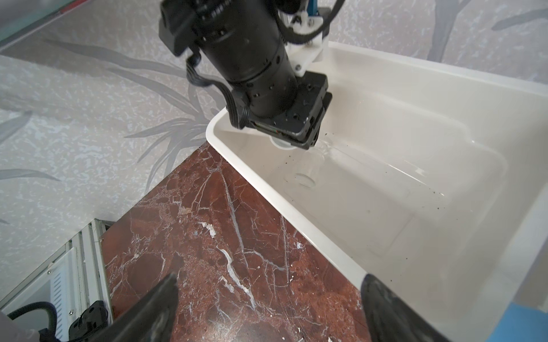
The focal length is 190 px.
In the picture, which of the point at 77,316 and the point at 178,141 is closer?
the point at 77,316

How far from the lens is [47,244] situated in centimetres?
48.9

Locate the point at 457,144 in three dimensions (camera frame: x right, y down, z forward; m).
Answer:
(0.243, -0.034, 0.246)

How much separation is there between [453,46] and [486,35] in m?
0.039

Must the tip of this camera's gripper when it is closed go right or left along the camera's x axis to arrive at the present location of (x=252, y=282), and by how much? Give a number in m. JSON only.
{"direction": "left", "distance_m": 0.023}

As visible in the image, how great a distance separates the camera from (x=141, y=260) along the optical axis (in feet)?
1.370

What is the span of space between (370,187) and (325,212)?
0.294 ft

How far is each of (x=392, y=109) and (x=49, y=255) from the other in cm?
83.8

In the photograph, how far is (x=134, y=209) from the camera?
499 millimetres

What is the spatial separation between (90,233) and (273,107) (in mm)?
607

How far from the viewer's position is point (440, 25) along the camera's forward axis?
1.066 ft

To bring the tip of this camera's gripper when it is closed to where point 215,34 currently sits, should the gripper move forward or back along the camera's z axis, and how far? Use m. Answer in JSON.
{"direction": "forward", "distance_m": 0.021}

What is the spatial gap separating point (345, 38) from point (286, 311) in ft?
1.812

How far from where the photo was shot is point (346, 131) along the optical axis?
0.385 m

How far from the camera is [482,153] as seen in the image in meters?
0.229

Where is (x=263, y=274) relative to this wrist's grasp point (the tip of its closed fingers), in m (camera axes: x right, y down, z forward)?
(-0.004, 0.113, 0.235)

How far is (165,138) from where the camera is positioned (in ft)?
1.767

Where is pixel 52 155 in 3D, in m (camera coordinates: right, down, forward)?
(-0.455, -0.034, 0.409)

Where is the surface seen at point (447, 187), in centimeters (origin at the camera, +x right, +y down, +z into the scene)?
(27.3, 2.1, 29.1)

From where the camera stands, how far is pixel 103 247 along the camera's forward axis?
1.538ft

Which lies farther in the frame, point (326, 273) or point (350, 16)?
point (350, 16)

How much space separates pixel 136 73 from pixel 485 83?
0.572 meters

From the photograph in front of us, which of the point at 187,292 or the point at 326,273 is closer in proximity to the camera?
the point at 326,273

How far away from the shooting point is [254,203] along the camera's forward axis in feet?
1.314

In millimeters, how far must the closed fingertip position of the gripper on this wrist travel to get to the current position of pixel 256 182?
126

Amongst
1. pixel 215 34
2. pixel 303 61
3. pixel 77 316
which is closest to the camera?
pixel 215 34

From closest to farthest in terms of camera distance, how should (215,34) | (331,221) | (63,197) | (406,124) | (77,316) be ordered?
(215,34)
(406,124)
(331,221)
(77,316)
(63,197)
